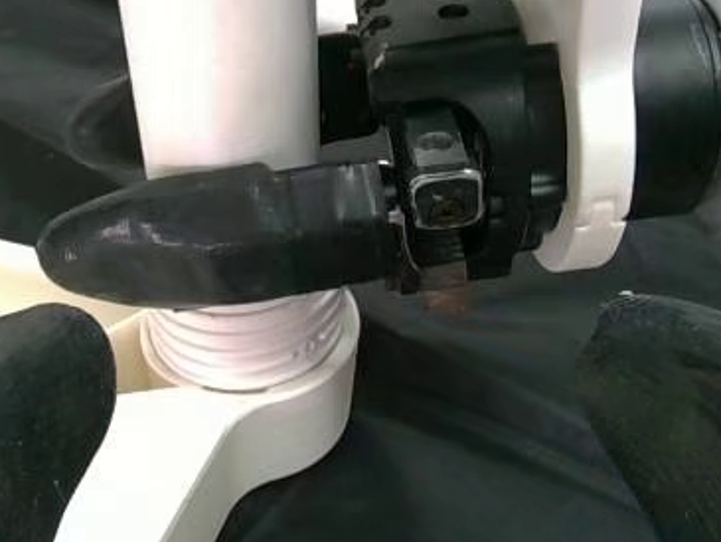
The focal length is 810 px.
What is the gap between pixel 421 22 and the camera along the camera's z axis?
0.545 ft

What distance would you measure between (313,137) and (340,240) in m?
0.033

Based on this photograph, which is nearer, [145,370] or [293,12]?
[293,12]

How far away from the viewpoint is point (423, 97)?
6.18 inches

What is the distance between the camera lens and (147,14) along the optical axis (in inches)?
6.14

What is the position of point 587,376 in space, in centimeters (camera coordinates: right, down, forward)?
(2.9, 1.3, 10.4)

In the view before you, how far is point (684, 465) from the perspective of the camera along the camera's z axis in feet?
0.271

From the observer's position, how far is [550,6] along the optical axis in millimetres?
151

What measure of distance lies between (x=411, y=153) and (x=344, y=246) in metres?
0.021

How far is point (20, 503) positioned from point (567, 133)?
120 mm

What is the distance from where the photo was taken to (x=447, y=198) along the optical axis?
0.150 meters

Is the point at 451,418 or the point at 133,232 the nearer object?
the point at 133,232

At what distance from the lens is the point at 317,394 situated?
0.228m

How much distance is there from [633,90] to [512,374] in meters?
0.145

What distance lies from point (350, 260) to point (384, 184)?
0.016 metres

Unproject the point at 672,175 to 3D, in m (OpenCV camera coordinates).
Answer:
(0.062, -0.019, 0.166)

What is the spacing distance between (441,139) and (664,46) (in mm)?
47

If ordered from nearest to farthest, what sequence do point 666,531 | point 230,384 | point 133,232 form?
point 666,531
point 133,232
point 230,384

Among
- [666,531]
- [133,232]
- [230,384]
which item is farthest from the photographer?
[230,384]

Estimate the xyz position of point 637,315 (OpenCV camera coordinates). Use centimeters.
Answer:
(3.1, 0.5, 9.4)

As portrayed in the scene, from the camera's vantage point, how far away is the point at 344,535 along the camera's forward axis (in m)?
0.239

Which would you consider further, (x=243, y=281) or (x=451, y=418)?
(x=451, y=418)

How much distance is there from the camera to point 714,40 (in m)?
0.160
